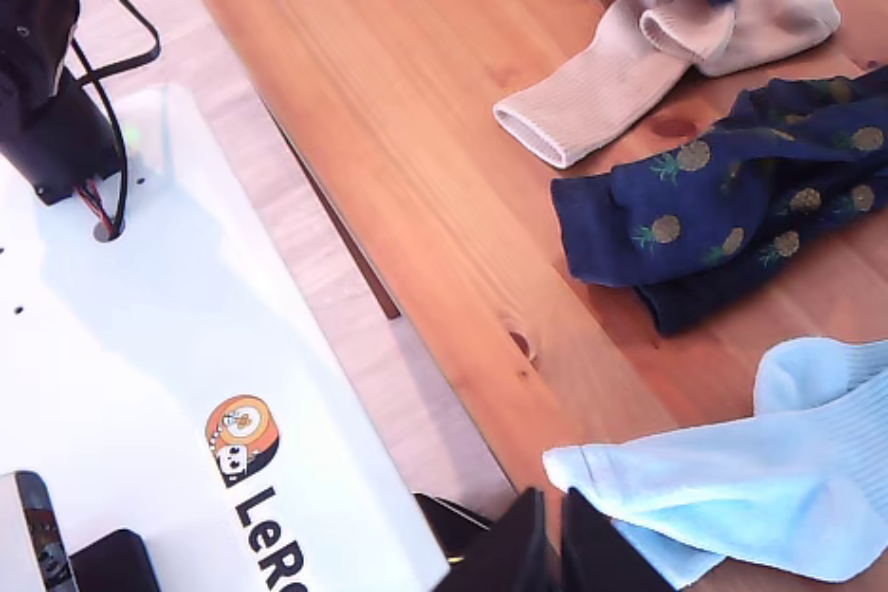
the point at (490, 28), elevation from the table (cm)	0.0
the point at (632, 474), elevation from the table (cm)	5.4
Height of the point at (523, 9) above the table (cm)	0.0
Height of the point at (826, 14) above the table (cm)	1.7
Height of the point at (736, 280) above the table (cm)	1.8
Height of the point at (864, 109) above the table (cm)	4.1
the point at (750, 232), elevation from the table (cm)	3.3
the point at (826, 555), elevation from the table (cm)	2.2
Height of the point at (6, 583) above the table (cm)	12.6
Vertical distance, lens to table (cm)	41.0
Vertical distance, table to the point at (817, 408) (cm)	1.8
